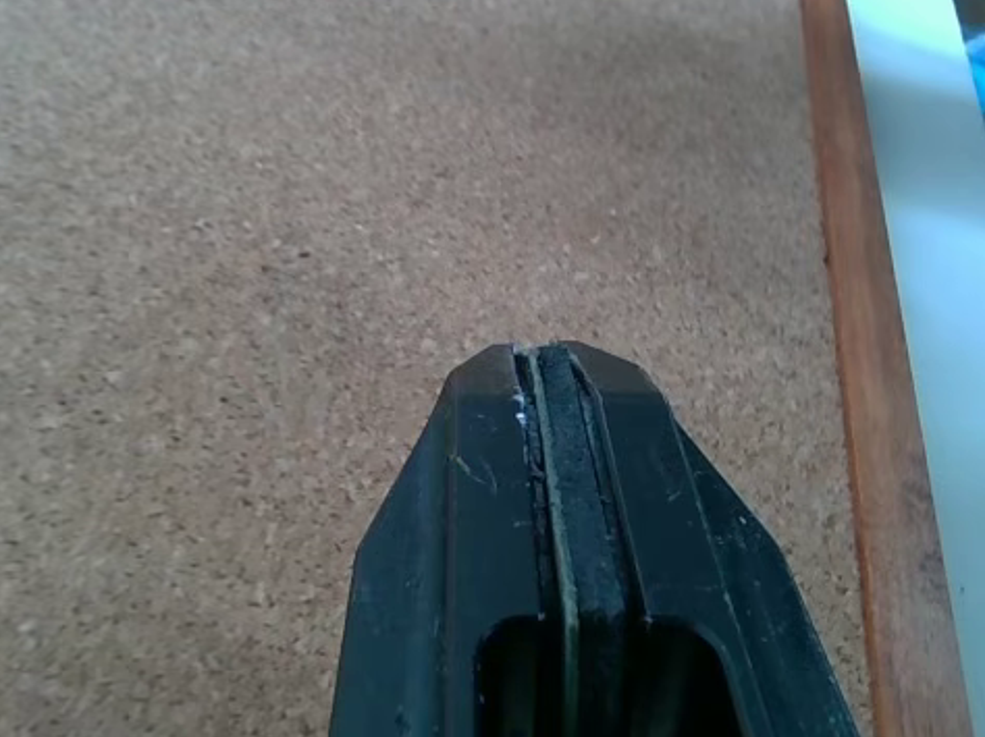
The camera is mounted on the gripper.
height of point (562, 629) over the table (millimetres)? 93 millimetres
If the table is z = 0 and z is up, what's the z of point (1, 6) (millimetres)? 0 millimetres
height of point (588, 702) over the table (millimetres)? 88 millimetres
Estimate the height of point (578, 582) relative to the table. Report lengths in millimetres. 93 millimetres
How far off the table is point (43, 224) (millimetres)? 0 millimetres
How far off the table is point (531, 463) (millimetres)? 90 millimetres
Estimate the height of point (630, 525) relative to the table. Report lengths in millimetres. 94 millimetres
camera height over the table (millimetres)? 151 millimetres
